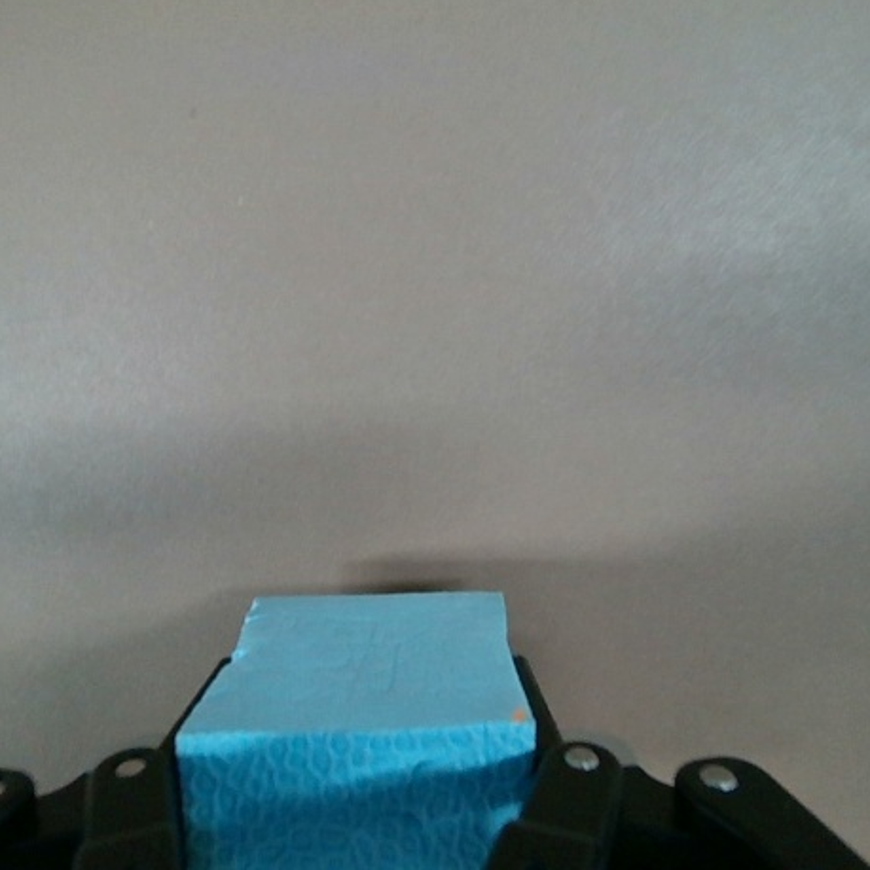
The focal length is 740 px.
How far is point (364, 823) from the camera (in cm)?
11.3
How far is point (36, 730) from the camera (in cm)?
20.8
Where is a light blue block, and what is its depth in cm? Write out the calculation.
Location: (362, 736)
Edge pixels: (181, 731), (533, 731)
Size in the image = 533 - 181 = 352 px
Real size: about 5.6 cm
Distance from the camera = focal length * real size / size in the image = 740 * 5.6 / 352 = 11.8 cm
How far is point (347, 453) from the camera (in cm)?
19.6
